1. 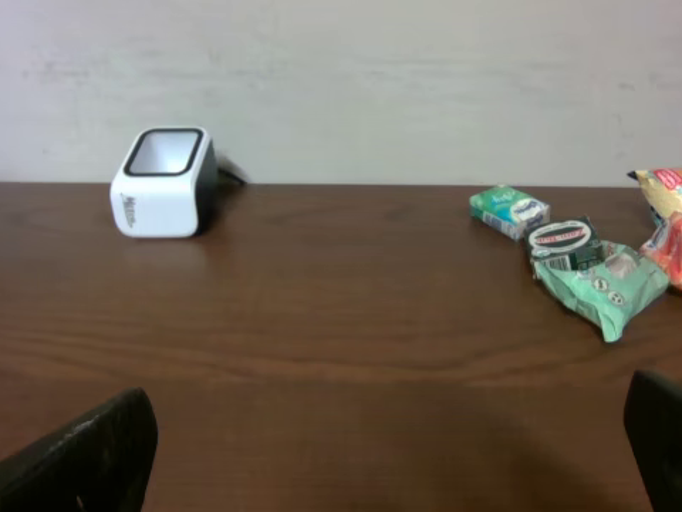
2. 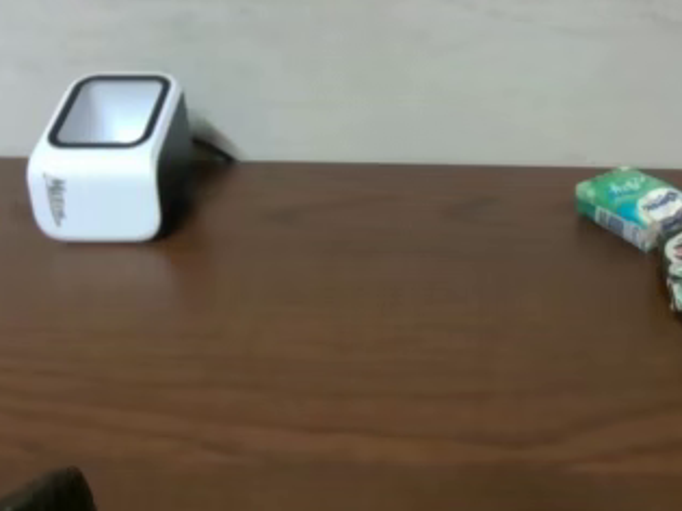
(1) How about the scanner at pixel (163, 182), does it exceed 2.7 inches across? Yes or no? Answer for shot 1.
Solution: yes
